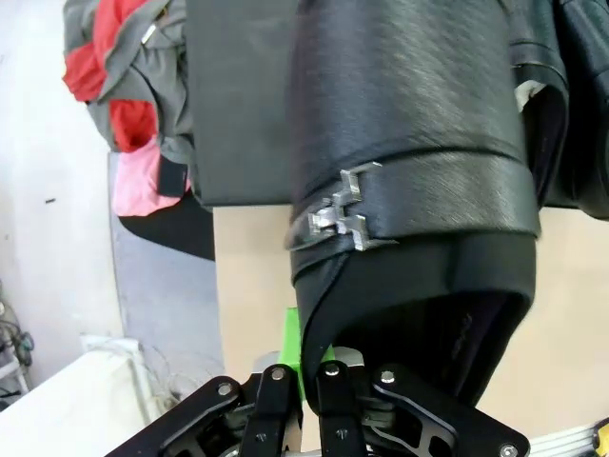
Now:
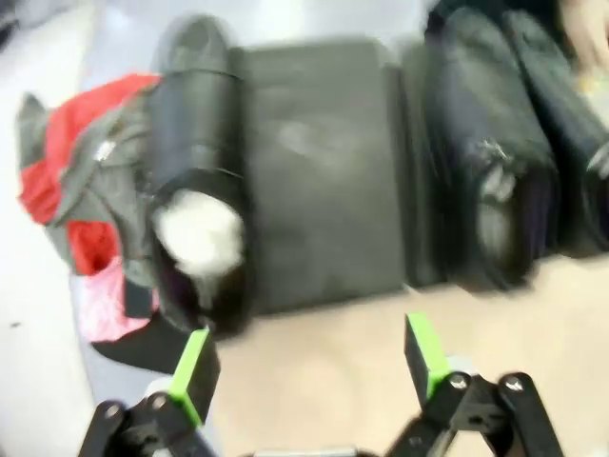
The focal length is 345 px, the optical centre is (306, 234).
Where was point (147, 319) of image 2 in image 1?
[178, 198]
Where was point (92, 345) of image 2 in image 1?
[120, 220]
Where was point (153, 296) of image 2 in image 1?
[186, 175]
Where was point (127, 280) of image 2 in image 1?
[162, 158]
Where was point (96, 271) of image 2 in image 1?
[134, 148]
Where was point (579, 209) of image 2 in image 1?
[600, 163]
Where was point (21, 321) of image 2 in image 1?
[56, 197]
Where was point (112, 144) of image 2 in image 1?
[157, 27]
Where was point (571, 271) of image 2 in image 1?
[589, 231]
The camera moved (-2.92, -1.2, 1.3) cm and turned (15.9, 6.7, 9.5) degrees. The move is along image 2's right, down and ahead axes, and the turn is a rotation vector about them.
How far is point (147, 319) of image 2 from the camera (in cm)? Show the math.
Same point in image 1: (178, 198)
Lens distortion: too large to triangulate
Estimated depth ≈ 82.0 cm
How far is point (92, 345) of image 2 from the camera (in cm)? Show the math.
Same point in image 1: (120, 220)
Lens distortion: too large to triangulate
Estimated depth ≈ 82.3 cm
